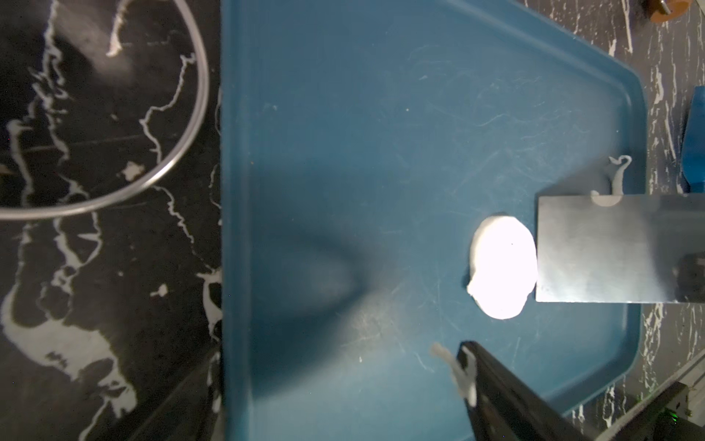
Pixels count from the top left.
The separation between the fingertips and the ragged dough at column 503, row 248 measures 12.1 centimetres.
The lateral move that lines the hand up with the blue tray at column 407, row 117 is 3.2 centimetres to the right.
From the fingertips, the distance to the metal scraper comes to 20.3 centimetres.
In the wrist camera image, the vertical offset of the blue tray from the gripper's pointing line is 7.3 centimetres up.
